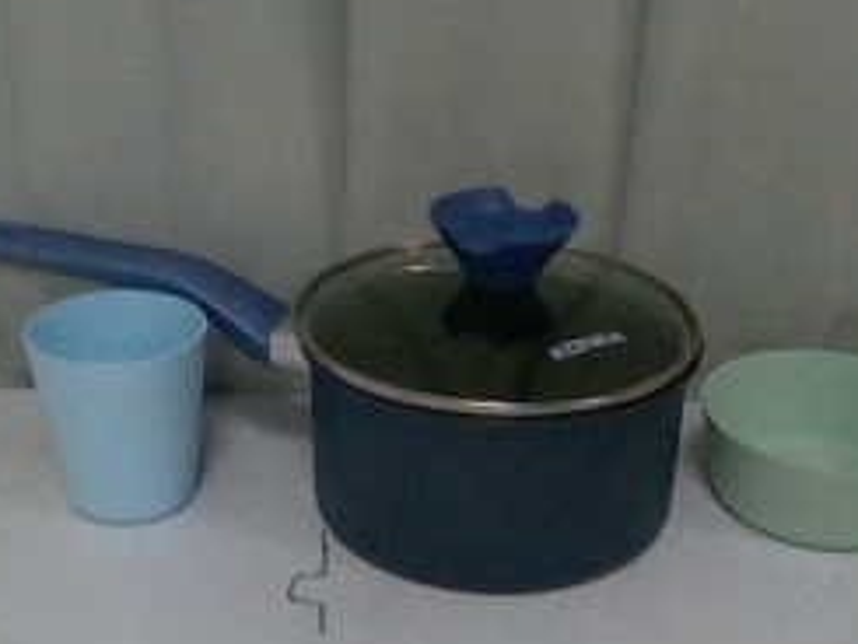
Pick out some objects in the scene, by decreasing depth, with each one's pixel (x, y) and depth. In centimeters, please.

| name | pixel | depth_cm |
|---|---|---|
| blue cup | [117, 376] | 57.1 |
| glass pot lid | [590, 334] | 56.1 |

